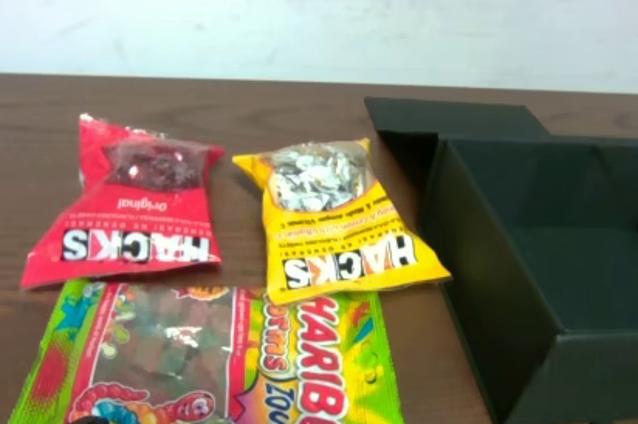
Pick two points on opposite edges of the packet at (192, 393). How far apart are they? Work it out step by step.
True size ≈ 17.9 cm
Edges: (25, 386), (398, 402)
Size in the image = √((398 - 25)² + (402 - 386)²) = 373 px
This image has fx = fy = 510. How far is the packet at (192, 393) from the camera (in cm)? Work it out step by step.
Depth = focal length · true size / size in the image = 510 · 17.9 / 373 = 24.5 cm
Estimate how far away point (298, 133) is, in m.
0.496
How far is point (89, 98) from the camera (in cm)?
50.2
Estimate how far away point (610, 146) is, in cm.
37.0
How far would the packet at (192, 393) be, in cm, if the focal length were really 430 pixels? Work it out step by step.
Depth = focal length · true size / size in the image = 430 · 17.9 / 373 = 20.6 cm
